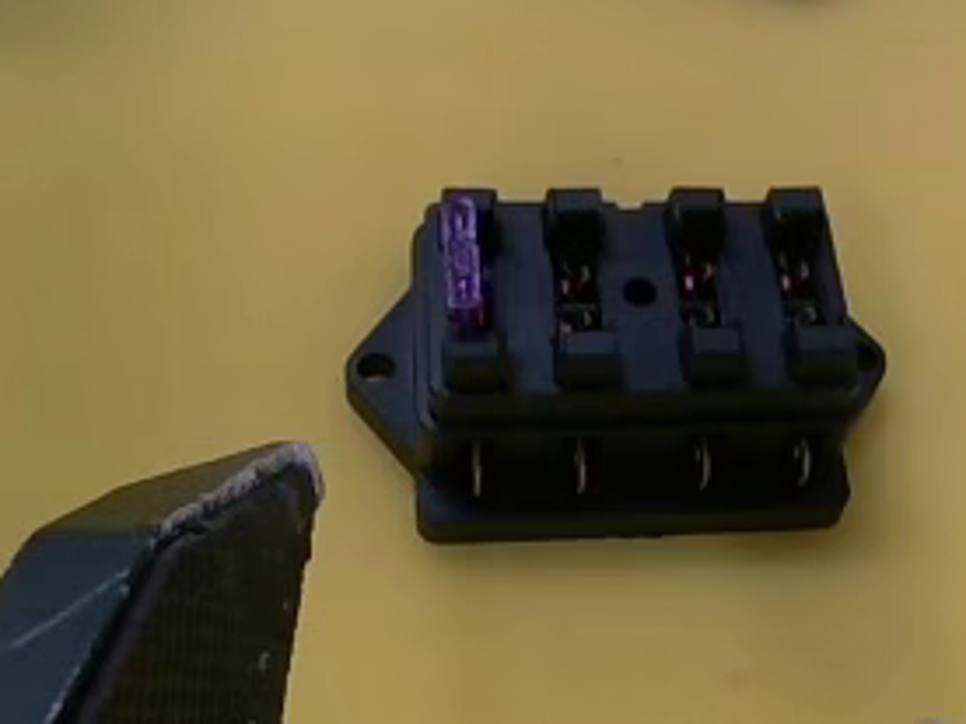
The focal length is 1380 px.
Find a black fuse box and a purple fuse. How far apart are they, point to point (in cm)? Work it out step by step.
Black fuse box: pixel (596, 365), depth ≈ 18.7 cm
Purple fuse: pixel (463, 222), depth ≈ 19.4 cm
Gap across the image ≈ 2.8 cm
Depth gap = 19.4 − 18.7 = 0.7 cm
Straight-line distance = √(gap across the image² + depth gap²) = √(2.8² + 0.7²) = 2.9 cm
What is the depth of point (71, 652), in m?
0.07
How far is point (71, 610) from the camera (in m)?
0.07
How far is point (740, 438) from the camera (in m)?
0.20
